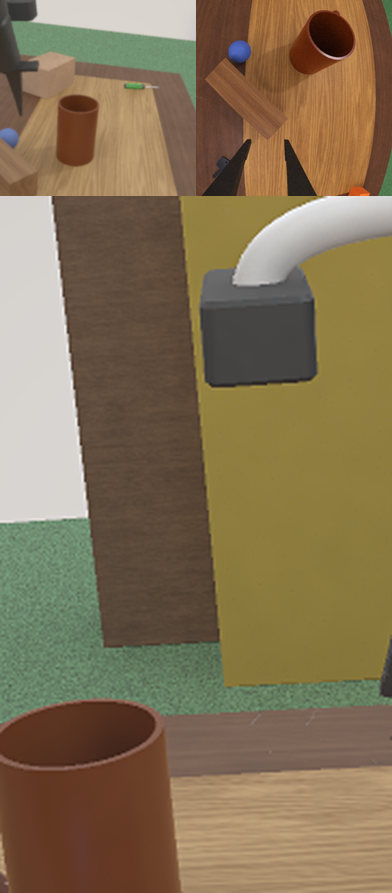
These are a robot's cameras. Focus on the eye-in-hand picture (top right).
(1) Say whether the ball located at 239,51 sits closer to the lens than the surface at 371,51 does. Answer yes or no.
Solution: yes
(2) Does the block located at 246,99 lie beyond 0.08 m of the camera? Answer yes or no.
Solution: yes
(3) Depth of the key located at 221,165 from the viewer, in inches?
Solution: About 8.7 in from the camera.
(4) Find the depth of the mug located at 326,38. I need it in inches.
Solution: Around 9.1 in.
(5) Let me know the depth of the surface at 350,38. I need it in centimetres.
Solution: Roughly 17.8 cm.
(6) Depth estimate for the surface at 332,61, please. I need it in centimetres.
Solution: 17.1 cm or so.
